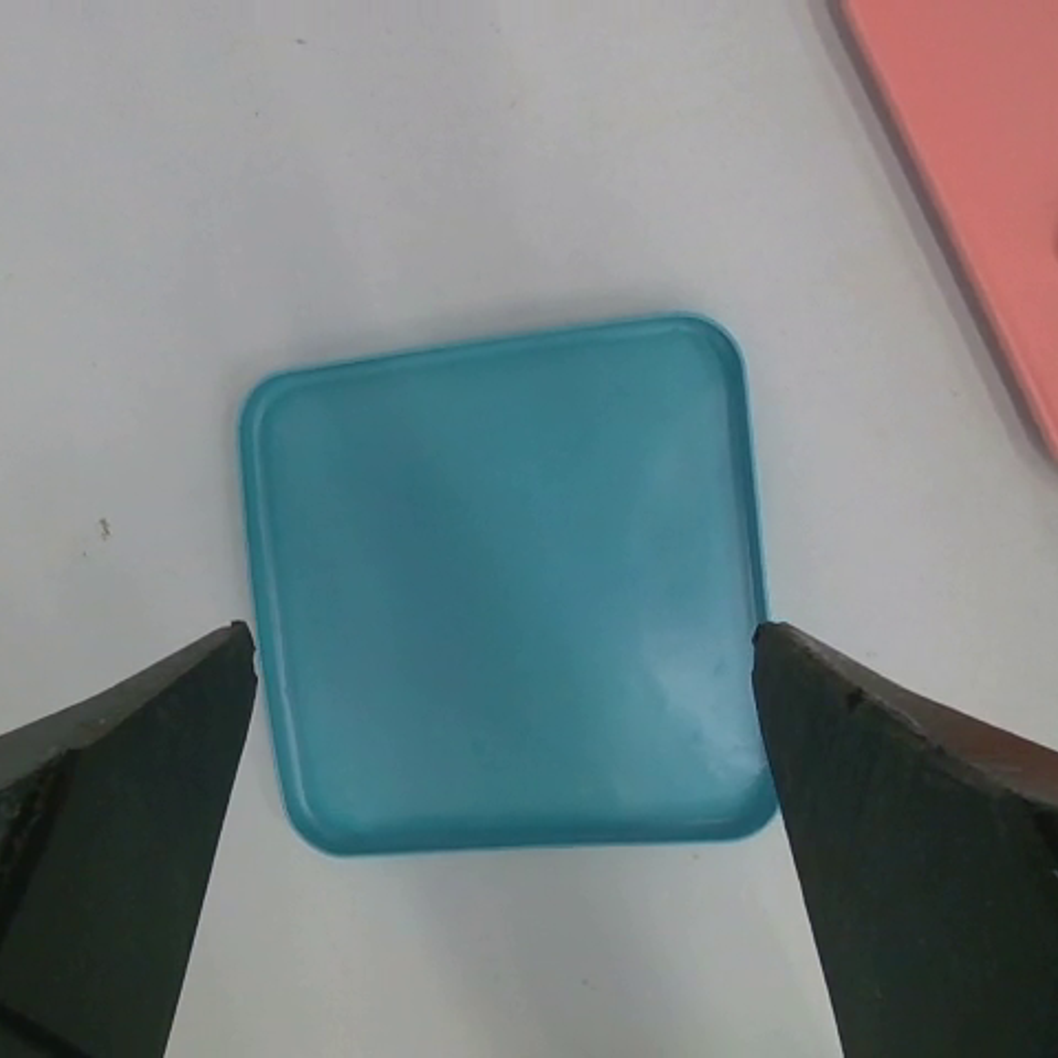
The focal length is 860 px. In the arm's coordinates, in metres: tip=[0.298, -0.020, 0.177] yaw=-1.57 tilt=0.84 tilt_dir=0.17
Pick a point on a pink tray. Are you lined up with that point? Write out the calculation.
Pink tray: at (1028, 104)
Where the gripper would land if lowered vertically: (594, 560)
Offset right in the image ≈ 0.141 m
Offset up in the image ≈ 0.148 m
Image right, in the arm's axes = (cos(yaw), sin(yaw)) = (cos(-1.57), sin(-1.57)) = (0.001, -1.000)
Image up, in the arm's axes = (-sin(yaw), cos(yaw)) = (1.000, 0.001)
Move = offset right · image right + offset up · image up = 0.141 · (0.001, -1.000) + 0.148 · (1.000, 0.001) = (0.148, -0.141) m
Target = tip + move = (0.298, -0.020) + (0.148, -0.141) = (0.446, -0.161) m
Length of the move = √(0.148² + (-0.141)²) = 0.204 m
Lined up (within 0.02 m)? 0.204 ≥ 0.02, so no
